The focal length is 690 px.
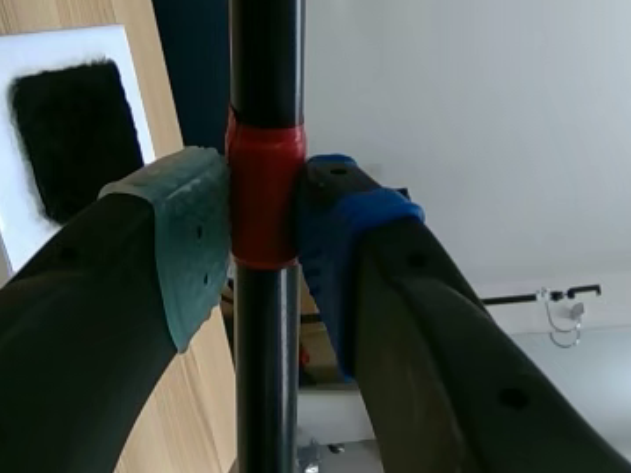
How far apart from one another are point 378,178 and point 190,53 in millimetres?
1446

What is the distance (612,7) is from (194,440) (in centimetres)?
138.1

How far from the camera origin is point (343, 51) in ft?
5.59

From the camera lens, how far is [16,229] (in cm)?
31.6

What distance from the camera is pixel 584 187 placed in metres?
2.03

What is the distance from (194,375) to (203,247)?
585 mm

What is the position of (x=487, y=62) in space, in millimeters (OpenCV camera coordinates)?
(433, -438, 1690)

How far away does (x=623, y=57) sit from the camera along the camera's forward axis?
5.379 feet

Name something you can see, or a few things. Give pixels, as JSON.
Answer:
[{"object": "red band", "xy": [261, 190]}]

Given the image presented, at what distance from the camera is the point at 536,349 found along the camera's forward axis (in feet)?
8.47

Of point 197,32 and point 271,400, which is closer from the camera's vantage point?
point 271,400

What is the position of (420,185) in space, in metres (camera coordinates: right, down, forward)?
(0.321, -0.157, 2.095)

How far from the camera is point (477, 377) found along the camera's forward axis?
0.07 metres

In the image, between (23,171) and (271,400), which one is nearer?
(271,400)

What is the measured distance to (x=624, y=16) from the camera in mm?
1545

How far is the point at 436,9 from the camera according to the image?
1572mm

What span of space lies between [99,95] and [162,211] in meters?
0.31

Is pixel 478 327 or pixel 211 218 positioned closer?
pixel 478 327
